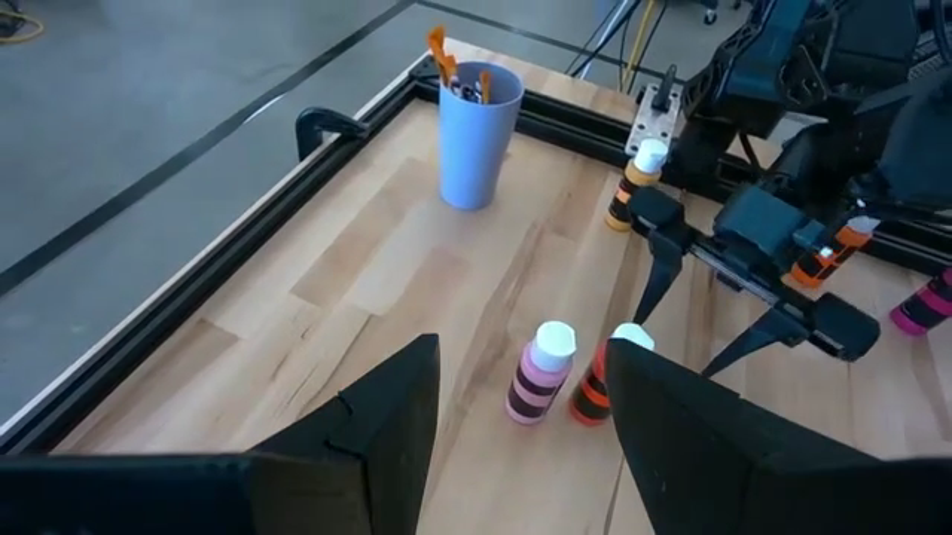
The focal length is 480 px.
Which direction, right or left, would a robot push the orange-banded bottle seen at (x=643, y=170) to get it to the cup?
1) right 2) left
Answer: 2) left
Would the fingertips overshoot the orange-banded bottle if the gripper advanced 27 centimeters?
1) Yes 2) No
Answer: 2) No
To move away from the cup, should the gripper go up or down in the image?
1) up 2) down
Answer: 2) down
